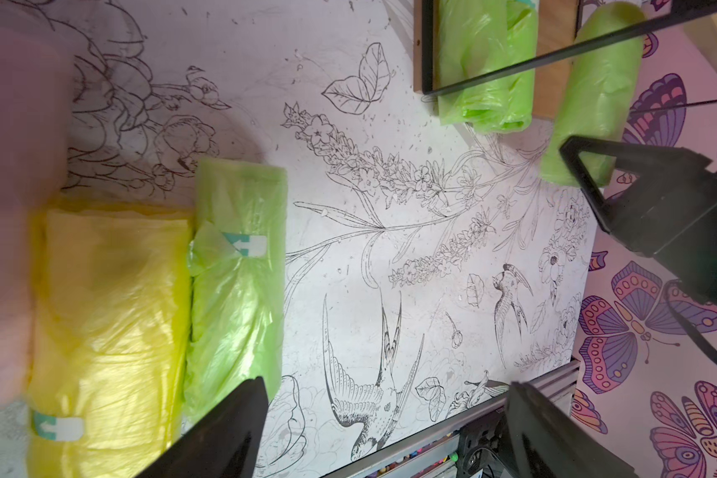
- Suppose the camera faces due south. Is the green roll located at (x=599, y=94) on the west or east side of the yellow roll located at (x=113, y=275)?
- west
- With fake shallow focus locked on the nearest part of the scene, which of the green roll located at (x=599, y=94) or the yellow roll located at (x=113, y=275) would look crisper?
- the yellow roll
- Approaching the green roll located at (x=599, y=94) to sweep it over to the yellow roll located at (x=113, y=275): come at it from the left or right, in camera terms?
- right
